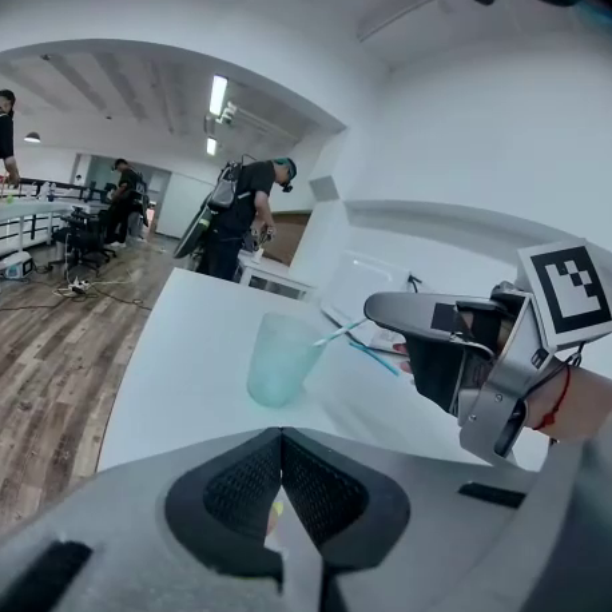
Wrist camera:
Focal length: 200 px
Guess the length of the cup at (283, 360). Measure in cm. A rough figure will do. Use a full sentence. At its longest, the cup at (283, 360) measures roughly 11 cm.
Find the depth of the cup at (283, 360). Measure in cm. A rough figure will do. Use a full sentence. Relative to the camera, the cup at (283, 360) sits at a depth of 20 cm.
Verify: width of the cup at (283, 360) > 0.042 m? Yes.
